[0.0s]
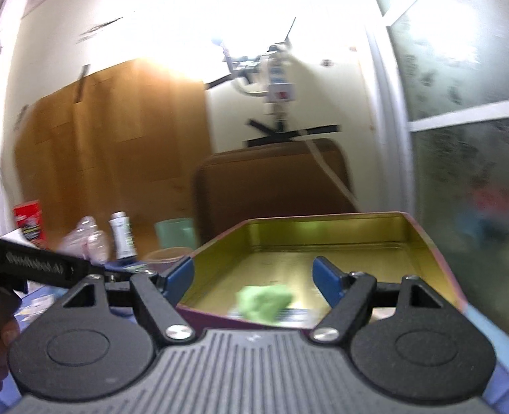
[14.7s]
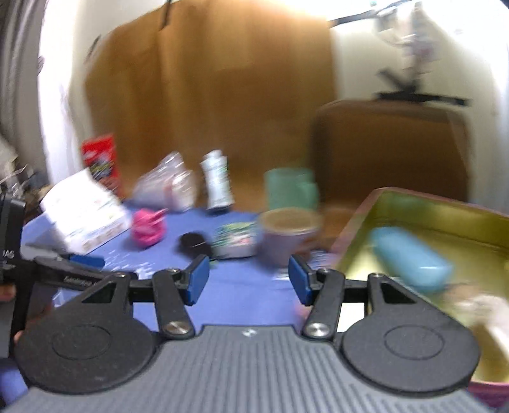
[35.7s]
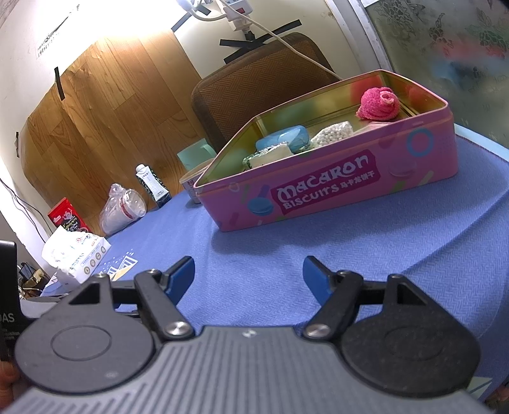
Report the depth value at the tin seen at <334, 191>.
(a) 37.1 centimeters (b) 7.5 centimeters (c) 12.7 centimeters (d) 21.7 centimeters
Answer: d
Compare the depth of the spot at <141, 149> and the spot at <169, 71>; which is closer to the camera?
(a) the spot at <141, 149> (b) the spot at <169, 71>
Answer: b
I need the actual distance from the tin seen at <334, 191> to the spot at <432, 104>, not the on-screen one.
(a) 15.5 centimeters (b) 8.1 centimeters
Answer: a
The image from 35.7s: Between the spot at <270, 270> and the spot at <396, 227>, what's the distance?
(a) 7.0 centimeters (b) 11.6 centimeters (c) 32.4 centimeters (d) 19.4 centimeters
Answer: b
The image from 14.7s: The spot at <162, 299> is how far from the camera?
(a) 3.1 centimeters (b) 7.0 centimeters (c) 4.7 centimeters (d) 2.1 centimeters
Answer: b
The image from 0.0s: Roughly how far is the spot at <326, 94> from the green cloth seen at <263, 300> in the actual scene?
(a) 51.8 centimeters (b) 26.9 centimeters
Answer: a
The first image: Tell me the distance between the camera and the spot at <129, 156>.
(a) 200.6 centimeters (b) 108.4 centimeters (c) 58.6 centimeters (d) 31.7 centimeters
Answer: c
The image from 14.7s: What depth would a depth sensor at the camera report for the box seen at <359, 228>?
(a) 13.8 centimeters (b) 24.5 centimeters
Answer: b
